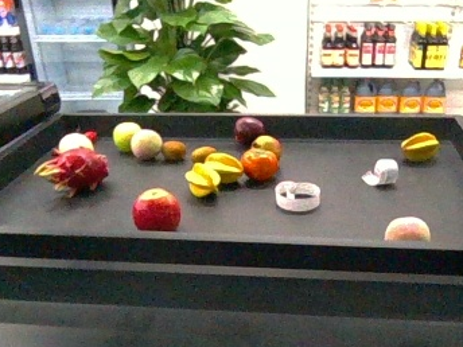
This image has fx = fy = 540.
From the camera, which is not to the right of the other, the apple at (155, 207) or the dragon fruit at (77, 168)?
the dragon fruit

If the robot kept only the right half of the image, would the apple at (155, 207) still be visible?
no

